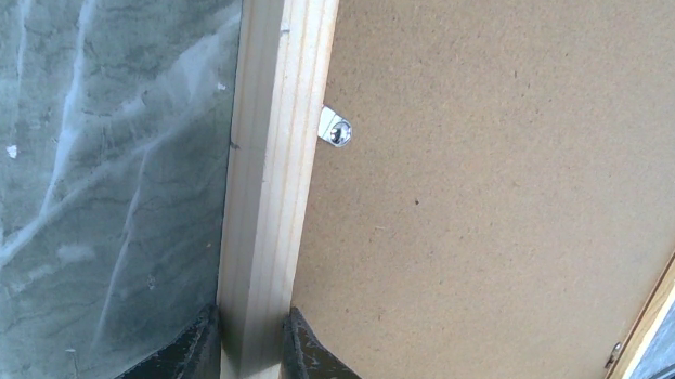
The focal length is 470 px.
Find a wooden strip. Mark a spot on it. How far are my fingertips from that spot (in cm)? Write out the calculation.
Where the fingertips would meet: pixel (252, 314), depth: about 14.9 cm
Wooden strip: pixel (287, 23), depth: about 10.5 cm
Forward = object depth - fingertip depth = 10.5 - 14.9 = -4.4 cm
Right of the fingertips: about 1.0 cm
Down from the fingertips: about -7.1 cm
Total distance = sqrt(forward^2 + right^2 + down^2) = sqrt((-4.4)^2 + 1.0^2 + (-7.1)^2) = 8.4 cm
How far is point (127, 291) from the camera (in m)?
0.134
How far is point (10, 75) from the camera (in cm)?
9.8
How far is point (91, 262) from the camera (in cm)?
12.5
